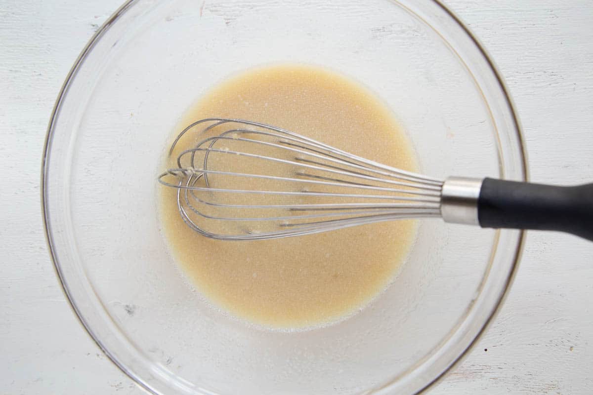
Q1. From the camera, how far is the whisk wire (cm)? Return JSON.
A1. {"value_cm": 39.0}

Q2. Has the beige liquid batter got more than 16 centimeters of space between it and the camera? Return JSON.
A2. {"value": true}

Q3. What's the as-the-crow-flies distance from the beige liquid batter located at (303, 258) to the whisk wire located at (293, 184) (cm)? Return JSON.
A3. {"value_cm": 4.0}

Q4. In this photo, does the spot at (585, 303) lie less than 30 centimeters from the point the shot was taken from? Return JSON.
A4. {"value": false}

Q5. How much distance separates the camera from the spot at (69, 166) (cm)? Return JSON.
A5. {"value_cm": 37.4}

Q6. please estimate depth for the spot at (148, 231)
Report lengths in cm. Return JSON.
A6. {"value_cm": 39.8}

Q7. Depth to the spot at (364, 279), please. Report lengths in cm. Return JSON.
A7. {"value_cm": 39.3}

